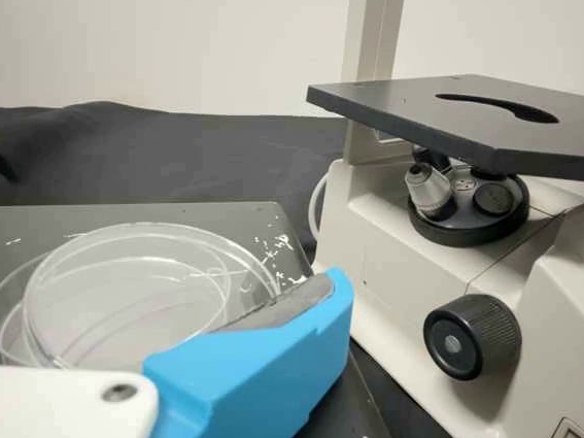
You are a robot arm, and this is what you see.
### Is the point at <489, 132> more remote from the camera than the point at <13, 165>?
no

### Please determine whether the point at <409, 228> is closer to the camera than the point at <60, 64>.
yes

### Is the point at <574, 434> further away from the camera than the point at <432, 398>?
no

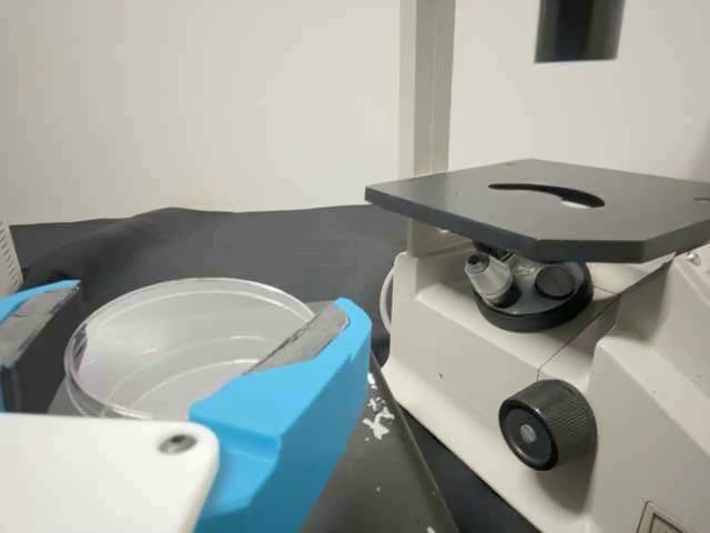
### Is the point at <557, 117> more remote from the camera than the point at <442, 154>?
yes

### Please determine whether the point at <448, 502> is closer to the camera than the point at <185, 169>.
yes

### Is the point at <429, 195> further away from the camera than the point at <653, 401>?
yes

